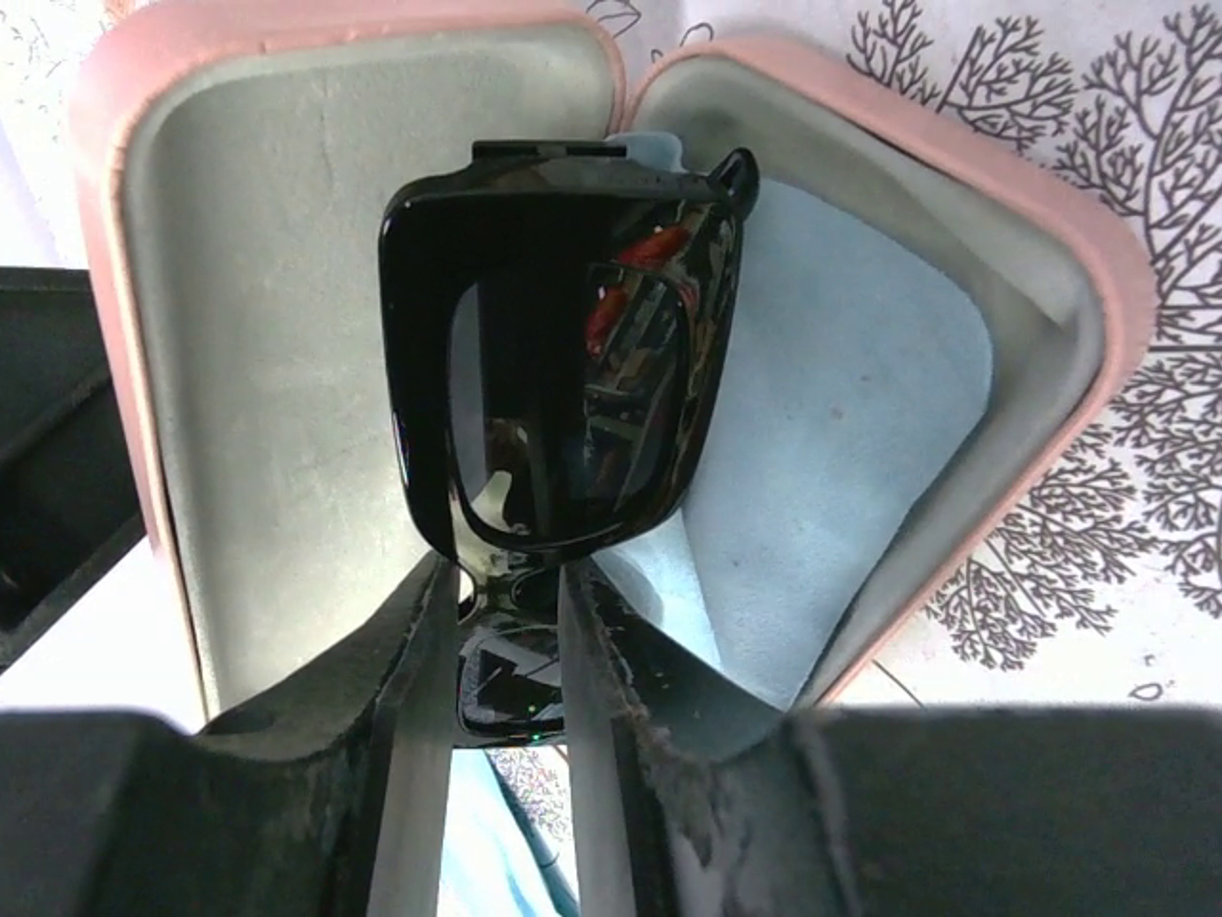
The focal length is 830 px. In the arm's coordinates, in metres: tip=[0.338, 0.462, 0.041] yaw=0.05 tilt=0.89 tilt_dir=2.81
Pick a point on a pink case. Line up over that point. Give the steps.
Pink case: pixel (184, 71)
Where the gripper would land: (624, 505)
Error right in the image ~ 0.003 m
Error up in the image ~ 0.086 m
Image right, in the arm's axes = (cos(yaw), sin(yaw)) = (cos(0.05), sin(0.05)) = (0.999, 0.050)
Image up, in the arm's axes = (-sin(yaw), cos(yaw)) = (-0.050, 0.999)
Move = error right * image right + error up * image up = 0.003 * (0.999, 0.050) + 0.086 * (-0.050, 0.999) = (-0.001, 0.086) m
New position = tip + move = (0.338, 0.462) + (-0.001, 0.086) = (0.337, 0.548) m
Distance to move = sqrt((-0.001)**2 + 0.086**2) = 0.086 m
Lined up to begin with (within 0.02 m)? 0.086 >= 0.02, so no
